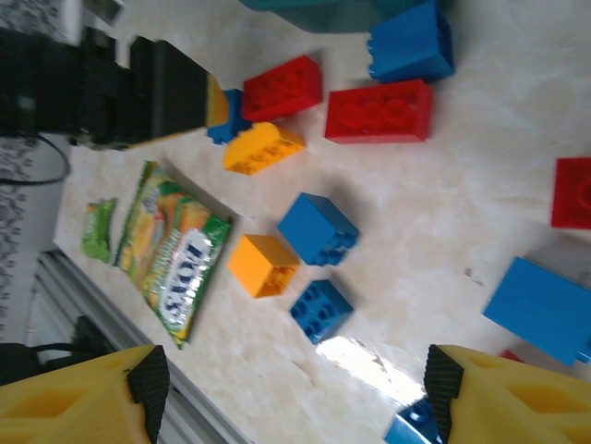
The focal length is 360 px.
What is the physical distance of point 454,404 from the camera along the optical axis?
0.079 m

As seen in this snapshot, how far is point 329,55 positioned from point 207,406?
0.334 m

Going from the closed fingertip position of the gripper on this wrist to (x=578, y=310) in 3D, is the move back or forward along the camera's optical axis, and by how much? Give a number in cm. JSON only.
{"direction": "forward", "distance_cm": 5.5}

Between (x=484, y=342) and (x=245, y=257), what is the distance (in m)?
0.165

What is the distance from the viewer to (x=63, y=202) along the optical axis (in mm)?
590

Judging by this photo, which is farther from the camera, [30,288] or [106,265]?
[30,288]

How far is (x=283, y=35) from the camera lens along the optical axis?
30.4 cm

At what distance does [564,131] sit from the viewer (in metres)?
0.180

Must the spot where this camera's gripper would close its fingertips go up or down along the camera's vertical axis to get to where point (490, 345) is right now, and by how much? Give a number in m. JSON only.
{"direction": "down", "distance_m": 0.029}

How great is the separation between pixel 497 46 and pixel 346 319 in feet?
0.614

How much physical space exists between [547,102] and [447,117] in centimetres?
5.0

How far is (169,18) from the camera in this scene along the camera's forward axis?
420 mm

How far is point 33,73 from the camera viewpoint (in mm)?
197

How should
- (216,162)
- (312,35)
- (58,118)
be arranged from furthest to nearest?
(216,162)
(312,35)
(58,118)

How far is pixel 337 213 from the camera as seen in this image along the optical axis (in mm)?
252

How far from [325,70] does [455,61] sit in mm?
96

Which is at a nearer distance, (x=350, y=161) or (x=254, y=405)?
(x=350, y=161)

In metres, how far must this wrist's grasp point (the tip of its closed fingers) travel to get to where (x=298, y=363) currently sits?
0.194

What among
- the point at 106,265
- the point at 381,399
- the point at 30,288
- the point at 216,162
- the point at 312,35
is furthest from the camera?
the point at 30,288

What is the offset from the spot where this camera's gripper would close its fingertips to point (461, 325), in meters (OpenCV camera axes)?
(0.093, 0.021, 0.111)

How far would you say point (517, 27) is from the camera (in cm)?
19.6

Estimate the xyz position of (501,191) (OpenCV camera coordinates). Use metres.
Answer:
(0.112, -0.019, 0.196)

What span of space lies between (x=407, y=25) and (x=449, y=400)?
7.70 inches

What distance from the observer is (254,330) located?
11.99 inches

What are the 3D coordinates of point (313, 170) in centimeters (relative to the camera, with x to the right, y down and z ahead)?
(1.4, -4.2, 27.6)

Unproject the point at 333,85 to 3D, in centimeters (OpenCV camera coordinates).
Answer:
(2.8, -10.4, 26.9)

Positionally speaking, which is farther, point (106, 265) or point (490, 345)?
point (106, 265)
